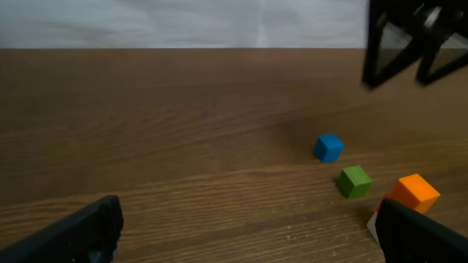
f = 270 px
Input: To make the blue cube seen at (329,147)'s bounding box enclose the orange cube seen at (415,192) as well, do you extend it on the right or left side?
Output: right
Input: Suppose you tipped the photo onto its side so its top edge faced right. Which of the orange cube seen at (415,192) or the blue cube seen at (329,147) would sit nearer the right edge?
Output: the blue cube
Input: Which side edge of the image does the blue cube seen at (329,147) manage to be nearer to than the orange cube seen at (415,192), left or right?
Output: left
